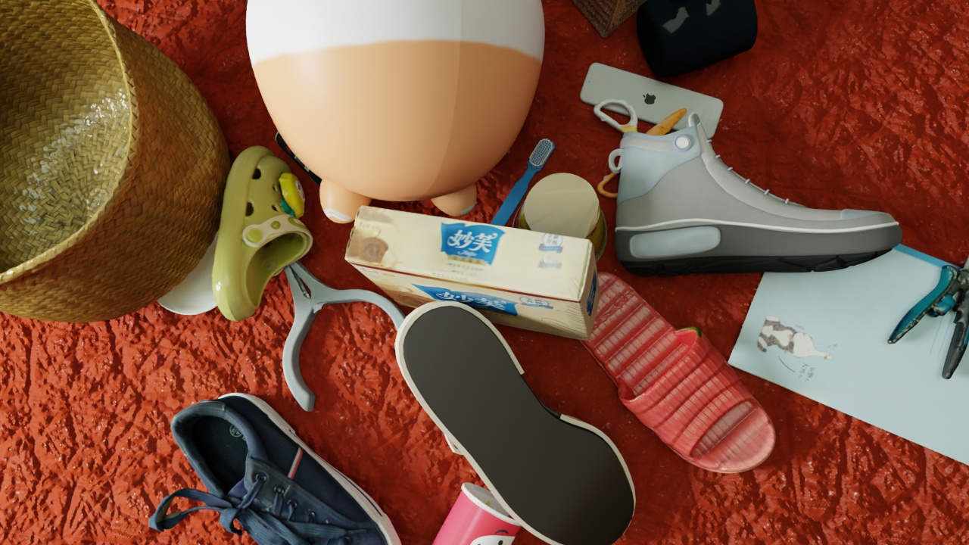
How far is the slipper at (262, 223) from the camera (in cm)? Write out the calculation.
Edge pixels: (263, 146), (235, 321)
Real size across the view ~ 17.7 cm
Size in pixels = sqrt((263 - 235)**2 + (321 - 146)**2) = 177 px
Focal length ~ 690 px
Depth = focal length * real size / size in pixels = 690 * 17.7 / 177 = 69.0 cm
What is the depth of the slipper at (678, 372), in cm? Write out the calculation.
Edge pixels: (597, 283), (773, 448)
Real size across the view ~ 23.5 cm
Size in pixels = sqrt((773 - 597)**2 + (448 - 283)**2) = 241 px
Depth = focal length * real size / size in pixels = 690 * 23.5 / 241 = 67.3 cm
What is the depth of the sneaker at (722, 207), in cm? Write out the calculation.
Edge pixels: (615, 237), (901, 229)
Real size across the view ~ 27.5 cm
Size in pixels = sqrt((901 - 615)**2 + (237 - 229)**2) = 286 px
Depth = focal length * real size / size in pixels = 690 * 27.5 / 286 = 66.3 cm
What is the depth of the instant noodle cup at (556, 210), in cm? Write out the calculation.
Edge pixels: (522, 203), (607, 237)
Real size across the view ~ 8.9 cm
Size in pixels = sqrt((607 - 522)**2 + (237 - 203)**2) = 92 px
Depth = focal length * real size / size in pixels = 690 * 8.9 / 92 = 66.8 cm
